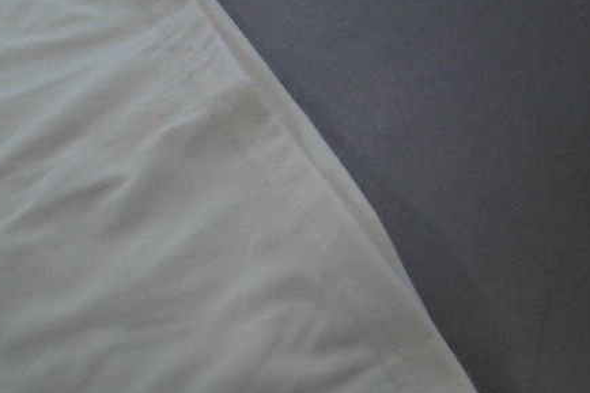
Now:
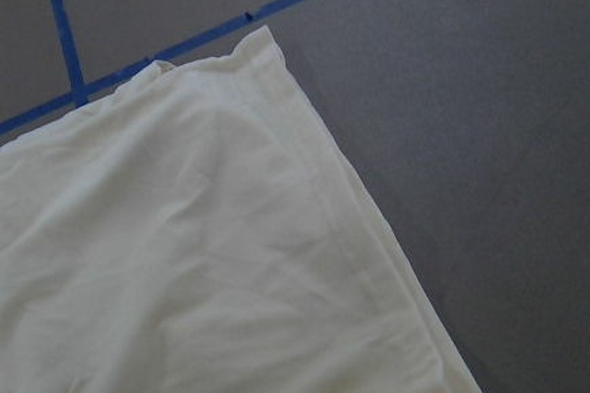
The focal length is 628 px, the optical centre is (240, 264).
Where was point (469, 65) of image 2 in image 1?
out of view
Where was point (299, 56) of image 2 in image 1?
out of view
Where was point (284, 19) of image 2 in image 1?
out of view
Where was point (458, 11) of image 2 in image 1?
out of view
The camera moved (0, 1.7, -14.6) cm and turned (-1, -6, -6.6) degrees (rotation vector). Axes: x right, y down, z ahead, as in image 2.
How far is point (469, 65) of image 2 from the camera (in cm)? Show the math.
Match in image 1: out of view, so can't triangulate
Depth by eye: about 36.4 cm
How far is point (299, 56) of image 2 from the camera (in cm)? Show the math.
Match in image 1: out of view, so can't triangulate
Depth by eye: about 39.8 cm
